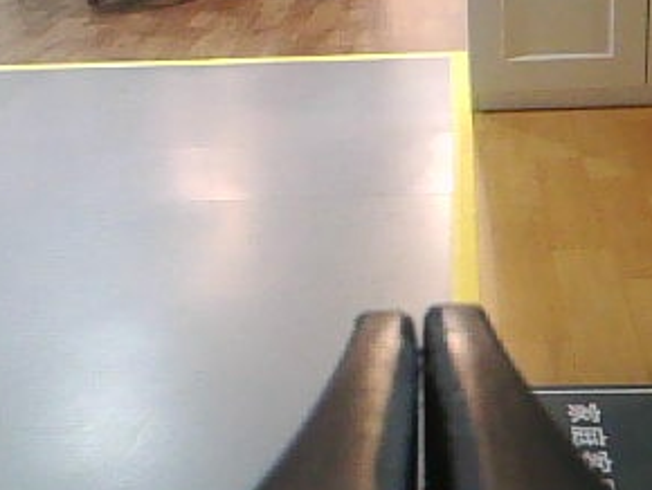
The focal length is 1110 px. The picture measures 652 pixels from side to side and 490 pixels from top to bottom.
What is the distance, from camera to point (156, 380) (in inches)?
72.97

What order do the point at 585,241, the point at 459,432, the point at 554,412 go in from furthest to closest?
the point at 585,241 → the point at 554,412 → the point at 459,432

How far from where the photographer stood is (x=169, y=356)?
192.4 cm

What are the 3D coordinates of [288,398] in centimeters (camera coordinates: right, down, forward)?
(-5.6, 23.3, 175.4)

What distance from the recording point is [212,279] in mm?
2149

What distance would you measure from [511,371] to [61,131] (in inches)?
116.83

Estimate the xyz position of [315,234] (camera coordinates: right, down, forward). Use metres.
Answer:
(-0.022, -0.020, 2.295)

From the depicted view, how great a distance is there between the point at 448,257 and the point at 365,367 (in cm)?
204.7

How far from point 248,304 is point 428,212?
476mm

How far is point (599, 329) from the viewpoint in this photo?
1996 millimetres

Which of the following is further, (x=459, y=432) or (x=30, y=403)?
(x=30, y=403)

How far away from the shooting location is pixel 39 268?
225.7 cm

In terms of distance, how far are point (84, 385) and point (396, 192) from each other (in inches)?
34.06

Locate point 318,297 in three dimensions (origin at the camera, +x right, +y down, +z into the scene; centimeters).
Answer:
(-1.5, 9.6, 205.2)

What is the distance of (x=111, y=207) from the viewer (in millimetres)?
2487

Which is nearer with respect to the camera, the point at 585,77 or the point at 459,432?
the point at 459,432

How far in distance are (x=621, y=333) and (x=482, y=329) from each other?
6.374ft

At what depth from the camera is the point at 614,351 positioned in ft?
6.334

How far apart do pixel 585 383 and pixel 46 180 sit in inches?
56.02

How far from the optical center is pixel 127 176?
8.692 feet

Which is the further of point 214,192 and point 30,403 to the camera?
point 214,192

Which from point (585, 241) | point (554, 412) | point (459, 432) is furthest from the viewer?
point (585, 241)

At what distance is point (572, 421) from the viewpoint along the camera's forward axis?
1.698 meters
